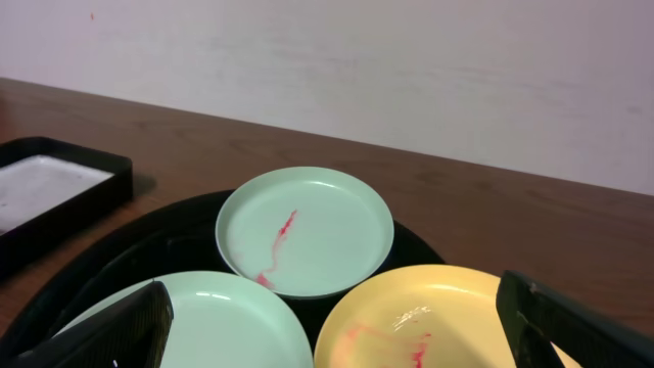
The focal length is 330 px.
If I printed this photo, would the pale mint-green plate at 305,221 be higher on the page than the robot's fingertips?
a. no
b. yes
b
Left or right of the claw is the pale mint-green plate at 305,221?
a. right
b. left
b
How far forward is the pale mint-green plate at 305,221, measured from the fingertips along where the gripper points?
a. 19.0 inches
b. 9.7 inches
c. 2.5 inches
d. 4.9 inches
b
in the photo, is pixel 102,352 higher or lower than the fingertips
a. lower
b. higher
a
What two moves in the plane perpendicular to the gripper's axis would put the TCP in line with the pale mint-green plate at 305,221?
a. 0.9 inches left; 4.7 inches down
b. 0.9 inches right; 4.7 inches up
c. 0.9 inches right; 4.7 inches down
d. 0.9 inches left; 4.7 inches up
a
